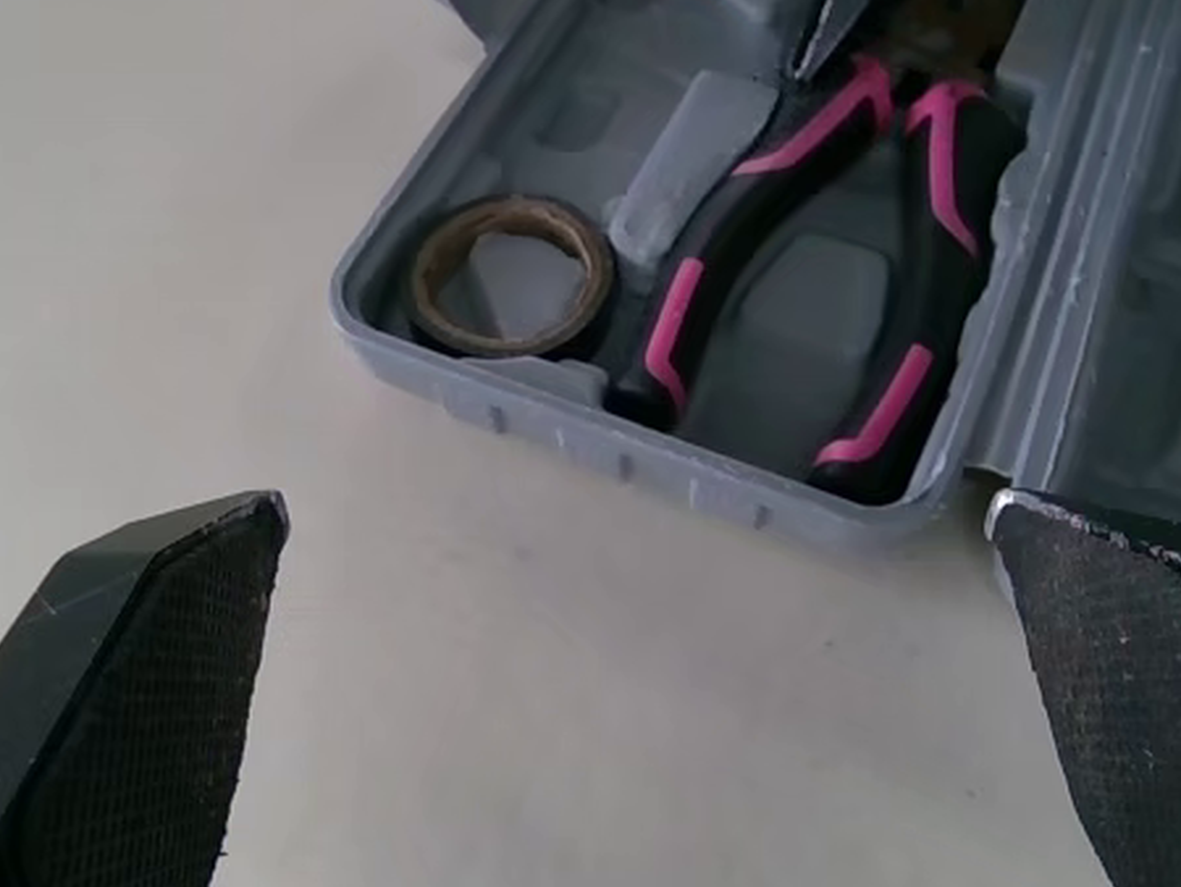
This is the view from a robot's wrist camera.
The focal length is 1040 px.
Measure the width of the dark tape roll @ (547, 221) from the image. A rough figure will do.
4 centimetres or so.
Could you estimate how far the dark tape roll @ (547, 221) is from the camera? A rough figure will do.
About 21 centimetres.
